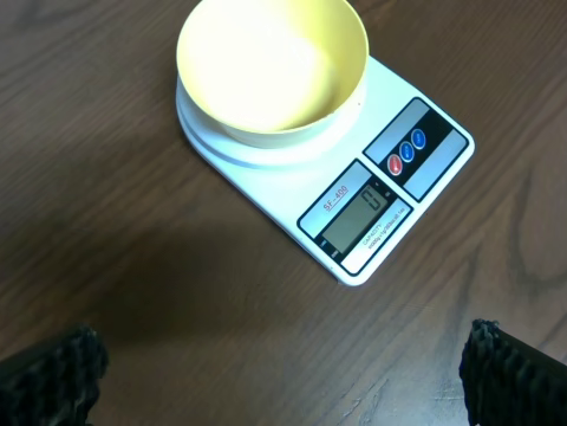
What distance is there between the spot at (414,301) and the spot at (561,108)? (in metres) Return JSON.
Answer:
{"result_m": 0.212}
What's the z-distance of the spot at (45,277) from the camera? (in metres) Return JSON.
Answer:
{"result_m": 0.275}
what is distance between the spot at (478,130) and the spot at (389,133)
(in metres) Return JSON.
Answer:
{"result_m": 0.084}
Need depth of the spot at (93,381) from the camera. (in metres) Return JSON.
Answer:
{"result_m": 0.093}
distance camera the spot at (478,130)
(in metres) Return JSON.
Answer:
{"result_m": 0.310}
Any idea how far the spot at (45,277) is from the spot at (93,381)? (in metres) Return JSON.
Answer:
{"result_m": 0.221}
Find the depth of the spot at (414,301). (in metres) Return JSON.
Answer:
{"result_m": 0.267}
